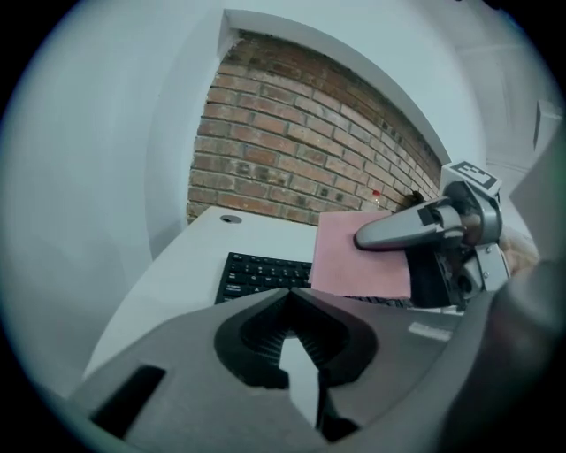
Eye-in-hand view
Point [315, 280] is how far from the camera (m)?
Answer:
0.115 meters.
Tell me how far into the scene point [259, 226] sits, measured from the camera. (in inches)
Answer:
16.1 inches.
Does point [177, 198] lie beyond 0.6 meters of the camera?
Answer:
No.
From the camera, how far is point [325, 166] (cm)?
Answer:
48.4 centimeters.
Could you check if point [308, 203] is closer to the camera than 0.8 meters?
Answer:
Yes.
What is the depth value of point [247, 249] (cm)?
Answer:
27.7 centimeters.
